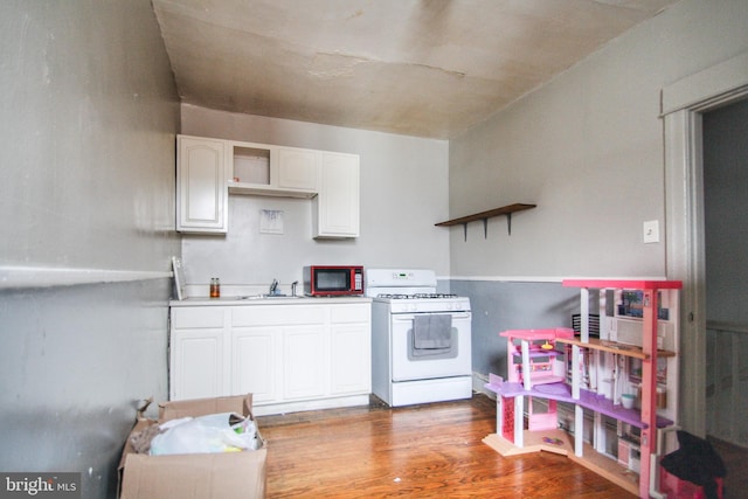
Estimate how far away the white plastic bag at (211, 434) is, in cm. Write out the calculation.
Endpoints: (149, 443), (259, 436)
Actual size: about 37.3 cm
Size in the image = sqrt((259 - 149)^2 + (443 - 436)^2) = 110 px
Focal length: about 380 px
Distance = focal length * actual size / size in the image = 380 * 37.3 / 110 = 128.9 cm
